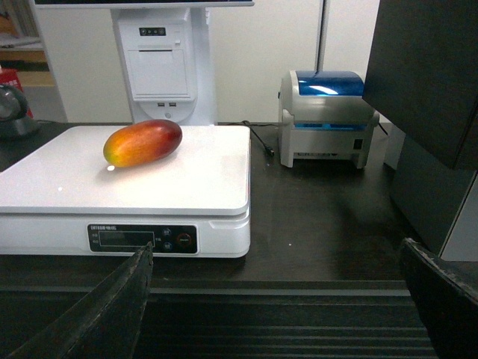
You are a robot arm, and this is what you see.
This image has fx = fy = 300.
lateral correction for the mango at (142, 142) = left 0.153 m
fingertips → the scale at (90, 222) = 0.313 m
the mango at (142, 142) forward separation from the jaw tips along the gripper's pointing direction = 0.303 m
